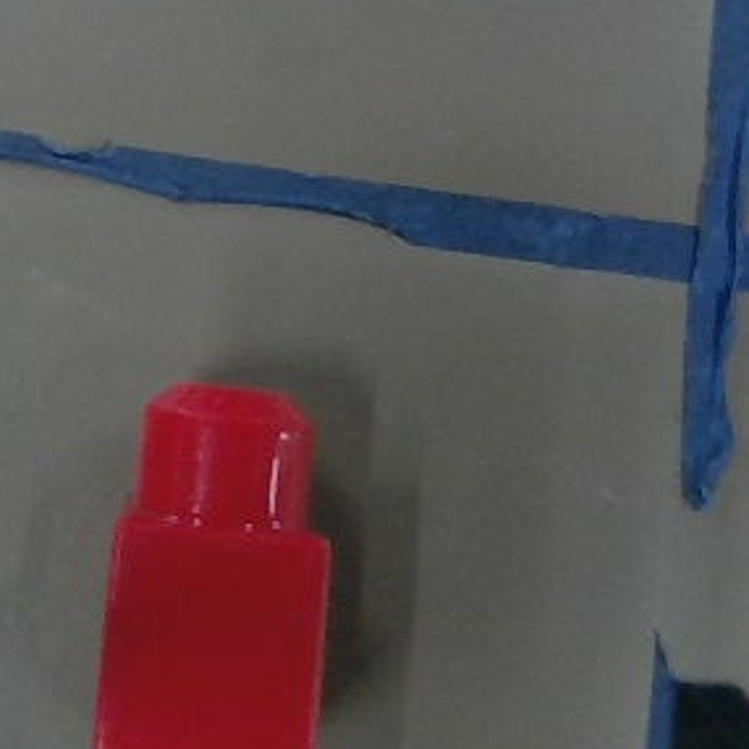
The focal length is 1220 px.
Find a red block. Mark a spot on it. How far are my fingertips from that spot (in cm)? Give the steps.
Where the fingertips would meet: pixel (293, 716), depth ~ 16.0 cm
Red block: pixel (208, 711), depth ~ 16.9 cm
Forward = object depth - fingertip depth = 16.9 - 16.0 = 0.9 cm
Right of the fingertips ~ -1.1 cm
Down from the fingertips ~ 0.2 cm
Distance = sqrt(forward**2 + right**2 + down**2) = sqrt(0.9**2 + (-1.1)**2 + 0.2**2) = 1.4 cm
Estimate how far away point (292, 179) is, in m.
0.208
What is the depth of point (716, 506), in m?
0.207
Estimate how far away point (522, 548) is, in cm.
20.5
